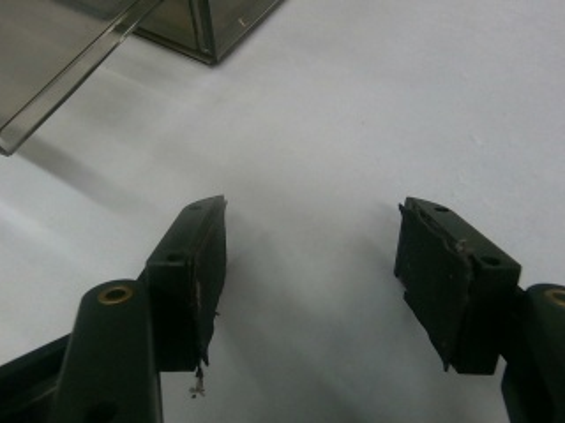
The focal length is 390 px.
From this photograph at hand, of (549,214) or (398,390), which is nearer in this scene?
(398,390)

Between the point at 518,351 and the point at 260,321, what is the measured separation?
5.9cm

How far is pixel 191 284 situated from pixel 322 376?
0.048 meters

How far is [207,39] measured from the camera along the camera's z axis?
136 mm

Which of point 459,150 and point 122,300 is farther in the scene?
point 459,150

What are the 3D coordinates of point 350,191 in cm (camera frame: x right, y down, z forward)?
(2.1, -0.6, 12.2)

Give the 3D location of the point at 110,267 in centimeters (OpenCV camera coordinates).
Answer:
(-4.9, 1.6, 10.8)

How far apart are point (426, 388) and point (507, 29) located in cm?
15.4

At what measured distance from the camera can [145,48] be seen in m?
0.153

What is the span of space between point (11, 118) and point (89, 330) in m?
0.062

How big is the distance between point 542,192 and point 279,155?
86 millimetres

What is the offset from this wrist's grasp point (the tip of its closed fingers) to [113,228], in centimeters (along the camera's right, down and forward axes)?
(-5.7, -0.1, 0.1)

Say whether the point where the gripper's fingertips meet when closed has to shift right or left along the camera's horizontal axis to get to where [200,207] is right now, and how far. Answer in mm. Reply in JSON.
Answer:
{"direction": "left", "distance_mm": 25}

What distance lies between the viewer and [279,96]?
0.466 feet

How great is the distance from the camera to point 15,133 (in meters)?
0.089

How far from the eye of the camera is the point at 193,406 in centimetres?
9.1

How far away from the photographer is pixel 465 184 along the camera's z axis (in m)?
0.125

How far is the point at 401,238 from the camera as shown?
0.304 feet

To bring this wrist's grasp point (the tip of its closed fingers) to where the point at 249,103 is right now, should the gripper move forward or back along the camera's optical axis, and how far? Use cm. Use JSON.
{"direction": "forward", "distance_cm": 2.7}

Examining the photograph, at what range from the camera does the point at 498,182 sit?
126 millimetres

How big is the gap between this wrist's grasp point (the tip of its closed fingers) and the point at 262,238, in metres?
0.013

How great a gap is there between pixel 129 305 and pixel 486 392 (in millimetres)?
76

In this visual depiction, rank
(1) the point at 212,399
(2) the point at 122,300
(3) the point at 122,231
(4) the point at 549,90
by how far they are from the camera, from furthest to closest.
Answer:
(4) the point at 549,90 → (3) the point at 122,231 → (1) the point at 212,399 → (2) the point at 122,300

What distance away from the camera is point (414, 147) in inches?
5.20

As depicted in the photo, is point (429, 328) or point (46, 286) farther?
point (46, 286)

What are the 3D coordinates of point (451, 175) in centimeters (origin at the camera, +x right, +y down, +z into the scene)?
(5.5, -1.2, 12.7)

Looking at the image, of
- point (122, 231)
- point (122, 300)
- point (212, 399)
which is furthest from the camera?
point (122, 231)
